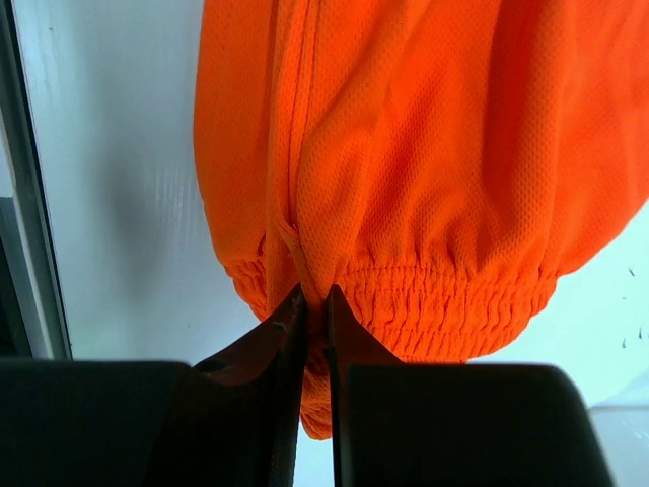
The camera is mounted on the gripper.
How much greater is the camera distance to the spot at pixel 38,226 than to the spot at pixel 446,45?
About 2.7 cm.
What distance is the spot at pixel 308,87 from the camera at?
About 13.2 cm.
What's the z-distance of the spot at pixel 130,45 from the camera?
About 14.2 cm.
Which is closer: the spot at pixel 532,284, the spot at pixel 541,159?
The spot at pixel 541,159.
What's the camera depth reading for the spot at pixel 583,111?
About 16.1 cm.
